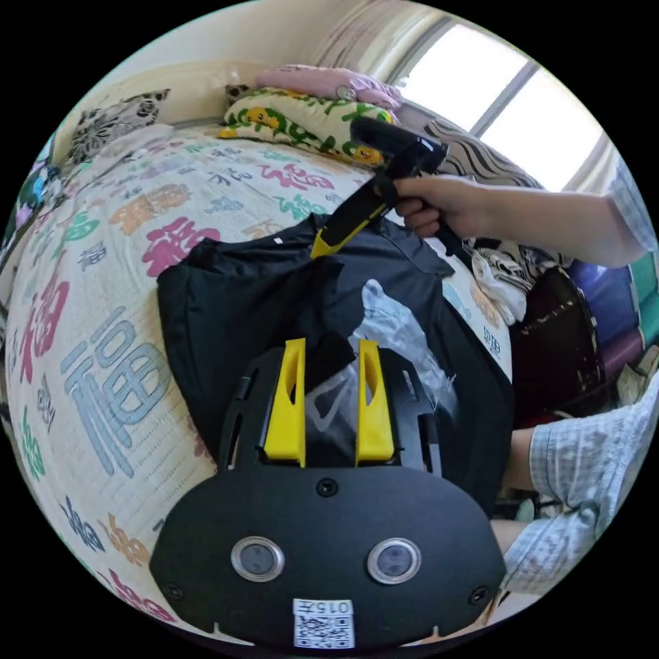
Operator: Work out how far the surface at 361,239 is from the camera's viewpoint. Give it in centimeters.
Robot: Roughly 31.9 cm
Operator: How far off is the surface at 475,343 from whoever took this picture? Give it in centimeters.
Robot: Roughly 33.2 cm
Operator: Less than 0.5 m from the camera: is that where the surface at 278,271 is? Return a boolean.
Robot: True
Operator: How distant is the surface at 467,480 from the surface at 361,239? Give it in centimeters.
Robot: Roughly 42.8 cm
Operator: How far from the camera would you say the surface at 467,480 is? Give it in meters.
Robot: Roughly 0.190 m
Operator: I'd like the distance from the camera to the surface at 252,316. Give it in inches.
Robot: Roughly 7.7 in
